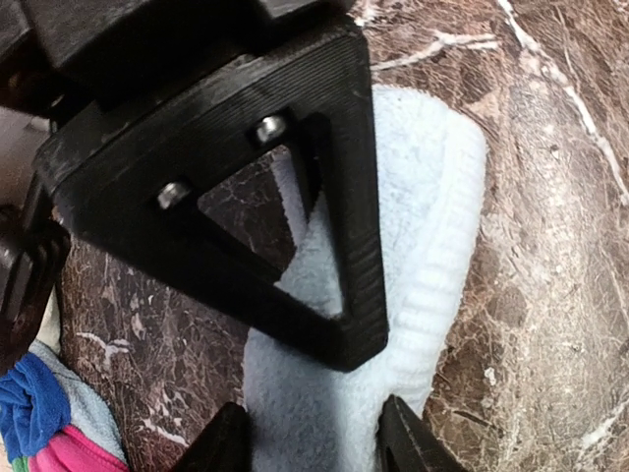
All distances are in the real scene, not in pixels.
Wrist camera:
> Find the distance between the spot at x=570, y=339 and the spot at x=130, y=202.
0.154 m
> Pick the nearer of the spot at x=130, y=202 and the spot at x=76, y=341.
The spot at x=130, y=202
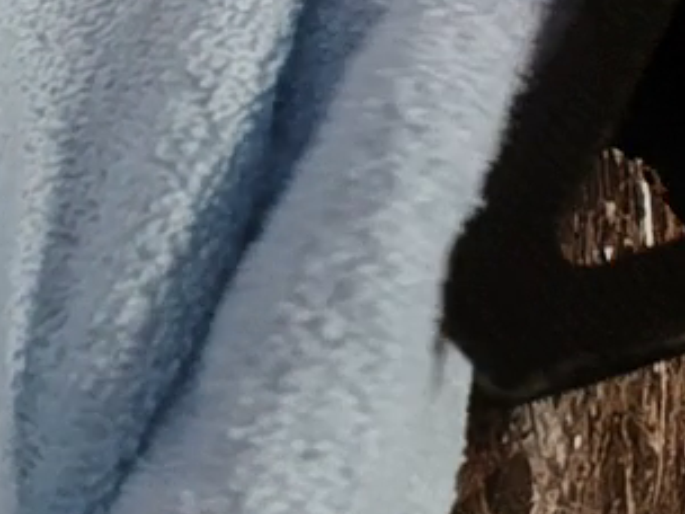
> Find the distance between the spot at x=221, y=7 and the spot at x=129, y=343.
0.038 m
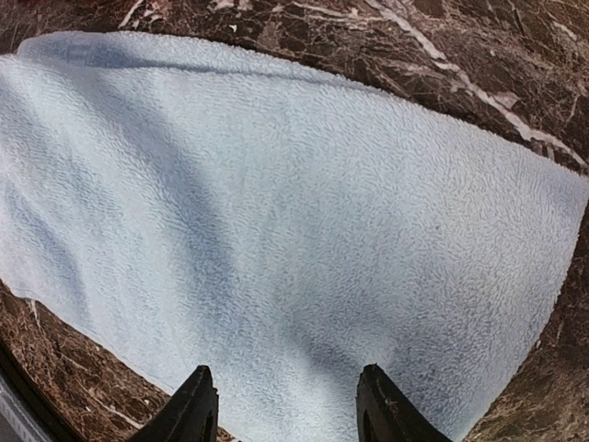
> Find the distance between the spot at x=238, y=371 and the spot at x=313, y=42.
0.154 m
